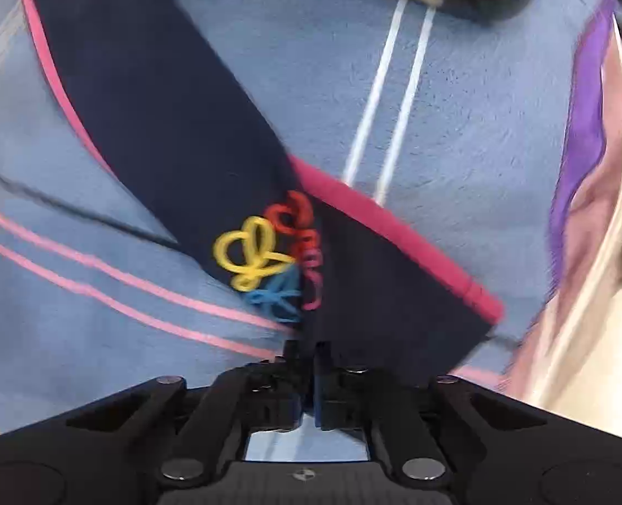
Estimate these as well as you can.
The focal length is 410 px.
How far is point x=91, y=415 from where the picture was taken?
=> 69 millimetres
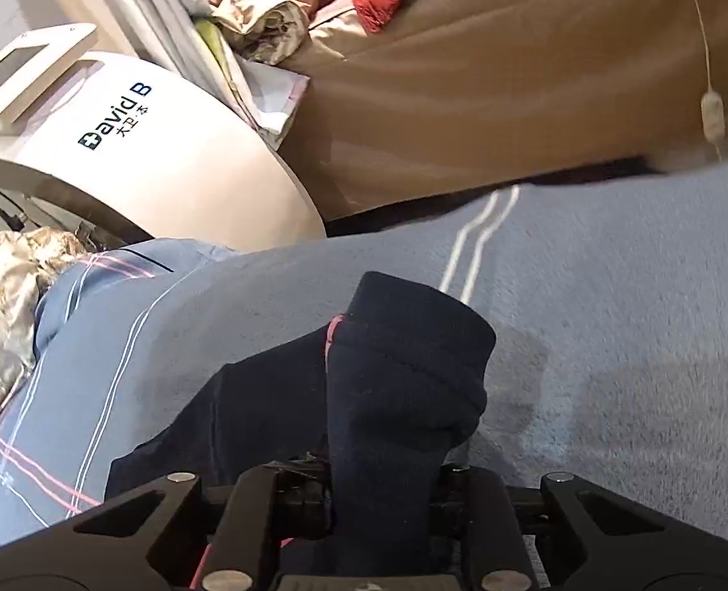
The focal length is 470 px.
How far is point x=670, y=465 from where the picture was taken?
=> 119 millimetres
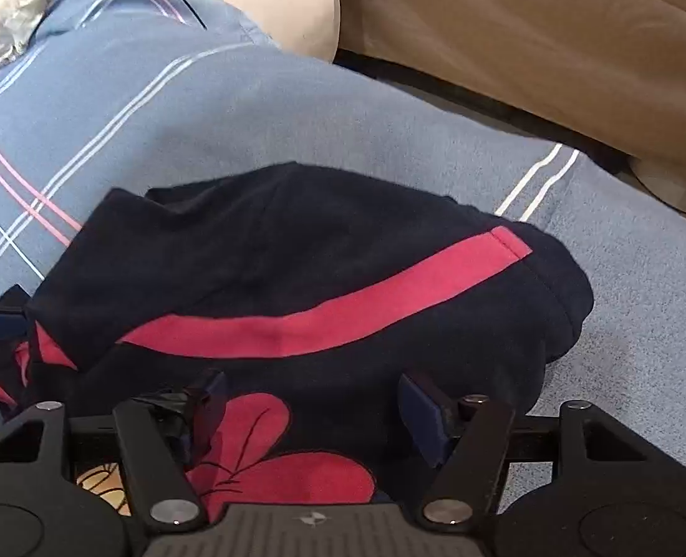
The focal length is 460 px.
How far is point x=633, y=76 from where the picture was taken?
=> 654 millimetres
